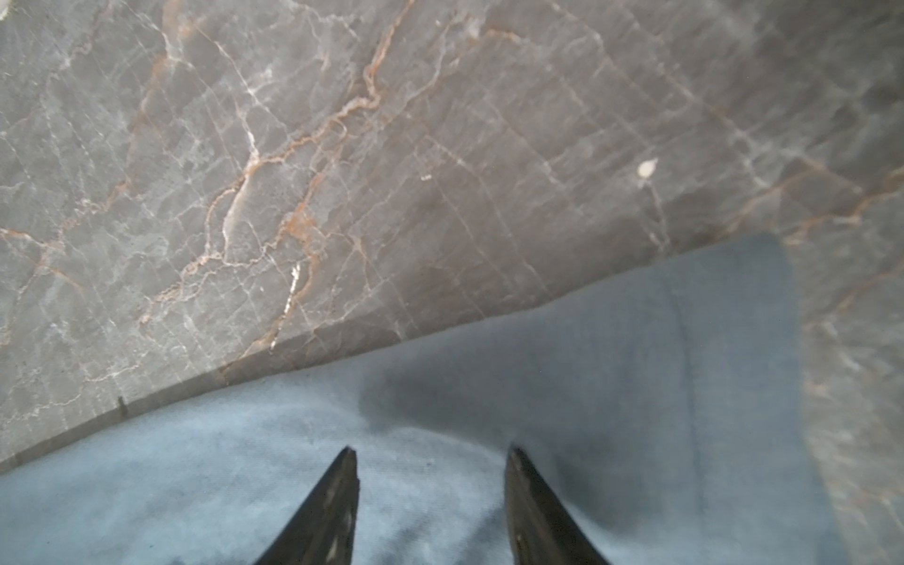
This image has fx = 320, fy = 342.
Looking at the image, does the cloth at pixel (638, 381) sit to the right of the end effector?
yes
